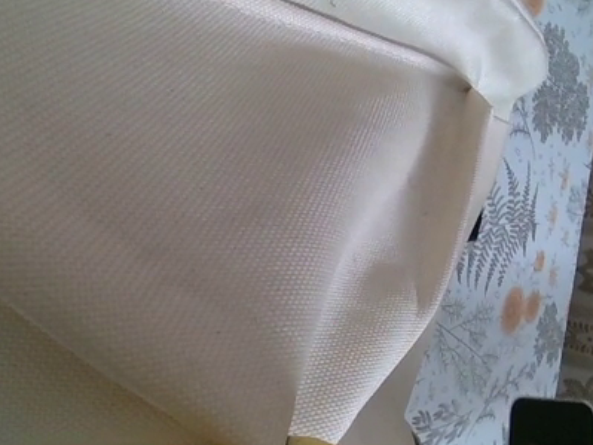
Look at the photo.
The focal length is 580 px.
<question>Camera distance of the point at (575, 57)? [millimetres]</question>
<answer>502</answer>
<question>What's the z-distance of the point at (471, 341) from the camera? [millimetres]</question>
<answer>433</answer>
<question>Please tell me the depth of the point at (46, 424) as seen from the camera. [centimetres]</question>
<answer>9.8</answer>
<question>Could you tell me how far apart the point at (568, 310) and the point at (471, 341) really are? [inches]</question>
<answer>9.9</answer>
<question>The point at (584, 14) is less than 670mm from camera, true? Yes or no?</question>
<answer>yes</answer>
